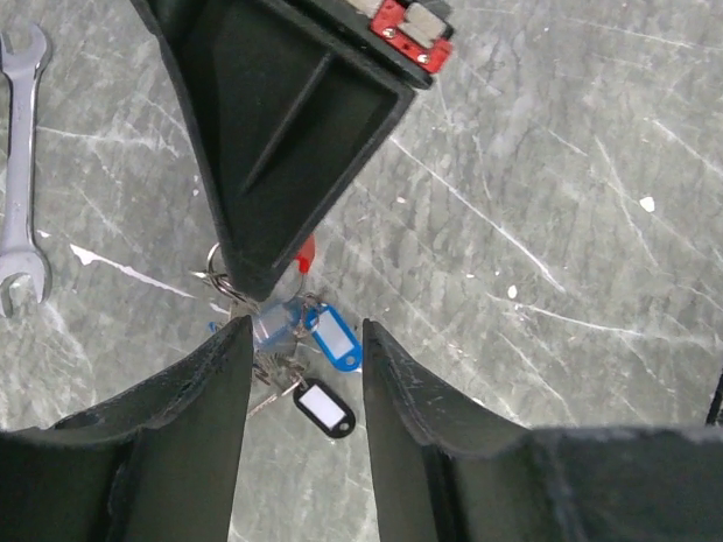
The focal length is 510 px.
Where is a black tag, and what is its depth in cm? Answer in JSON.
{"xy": [320, 405], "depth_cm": 31.5}
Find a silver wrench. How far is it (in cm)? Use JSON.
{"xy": [21, 260], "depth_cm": 35.6}
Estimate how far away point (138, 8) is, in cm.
11.9
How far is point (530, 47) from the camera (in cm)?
35.3
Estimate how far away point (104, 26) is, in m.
0.389
